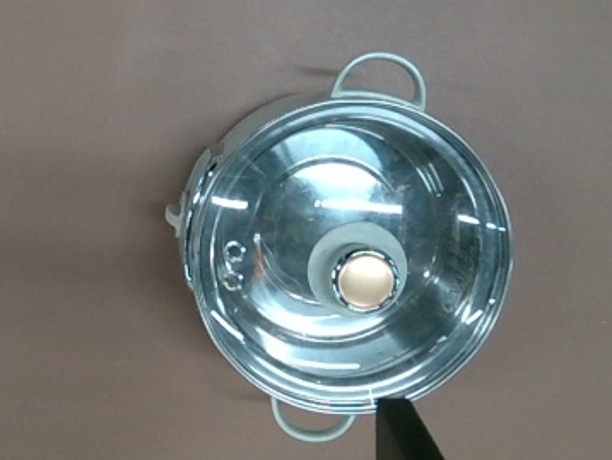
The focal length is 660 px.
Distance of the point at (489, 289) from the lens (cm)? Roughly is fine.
About 55 centimetres from the camera.
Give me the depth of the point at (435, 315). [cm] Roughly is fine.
Estimated at 58 centimetres.
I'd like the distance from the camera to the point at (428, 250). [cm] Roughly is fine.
It's roughly 60 centimetres from the lens.
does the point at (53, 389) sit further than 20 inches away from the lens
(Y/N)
Y
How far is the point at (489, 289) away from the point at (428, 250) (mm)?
Around 70 millimetres.
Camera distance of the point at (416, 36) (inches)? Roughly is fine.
Depth: 24 inches.
